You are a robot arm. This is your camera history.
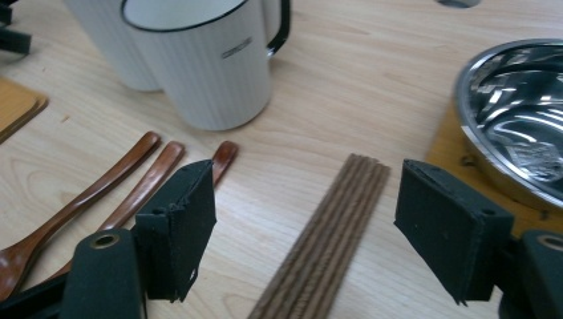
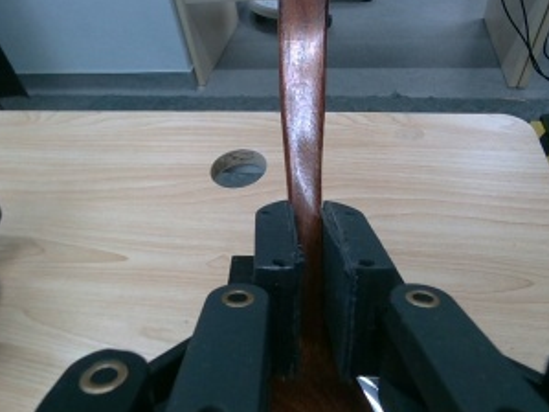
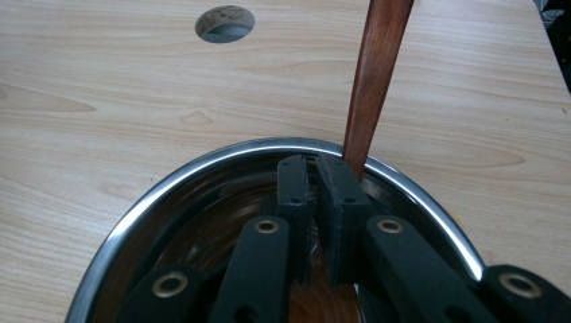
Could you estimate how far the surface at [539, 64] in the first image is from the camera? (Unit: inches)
7.7 inches or so.

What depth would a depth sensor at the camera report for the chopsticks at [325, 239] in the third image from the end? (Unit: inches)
Depth: 7.0 inches.

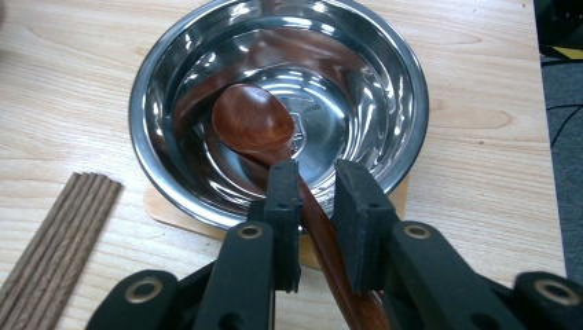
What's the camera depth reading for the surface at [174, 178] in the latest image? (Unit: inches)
Roughly 4.8 inches.

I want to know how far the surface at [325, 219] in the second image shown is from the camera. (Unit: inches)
It's about 3.7 inches away.

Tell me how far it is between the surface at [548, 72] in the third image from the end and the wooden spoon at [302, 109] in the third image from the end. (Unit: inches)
Estimated: 65.2 inches.

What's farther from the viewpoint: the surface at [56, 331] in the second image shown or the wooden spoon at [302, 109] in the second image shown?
My answer is the surface at [56, 331] in the second image shown.

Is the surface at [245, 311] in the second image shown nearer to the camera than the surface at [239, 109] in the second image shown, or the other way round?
Closer: the surface at [245, 311] in the second image shown

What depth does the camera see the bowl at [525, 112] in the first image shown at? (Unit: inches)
Roughly 8.1 inches from the viewpoint.

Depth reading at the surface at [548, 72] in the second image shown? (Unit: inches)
Maybe 54.6 inches.

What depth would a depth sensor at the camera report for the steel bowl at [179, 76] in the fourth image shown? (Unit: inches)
6.2 inches.

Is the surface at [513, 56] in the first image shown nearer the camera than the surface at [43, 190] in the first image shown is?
Yes.

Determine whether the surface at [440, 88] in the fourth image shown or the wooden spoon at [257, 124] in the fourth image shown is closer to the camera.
The closer one is the wooden spoon at [257, 124] in the fourth image shown.

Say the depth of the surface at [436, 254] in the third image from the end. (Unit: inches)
Its depth is about 10.6 inches.

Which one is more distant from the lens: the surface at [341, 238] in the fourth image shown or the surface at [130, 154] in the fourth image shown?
The surface at [130, 154] in the fourth image shown, it's more distant.

